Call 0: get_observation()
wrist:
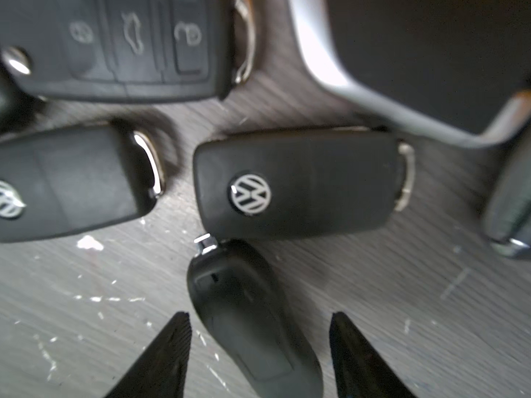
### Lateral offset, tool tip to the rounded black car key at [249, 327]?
left 0.3 inches

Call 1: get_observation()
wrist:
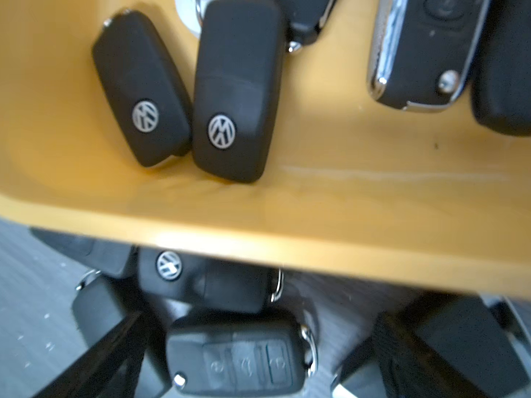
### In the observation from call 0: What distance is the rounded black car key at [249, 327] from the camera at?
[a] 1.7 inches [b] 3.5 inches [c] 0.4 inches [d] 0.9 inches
[b] 3.5 inches

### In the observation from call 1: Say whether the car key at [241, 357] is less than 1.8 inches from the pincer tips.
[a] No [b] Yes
[b] Yes

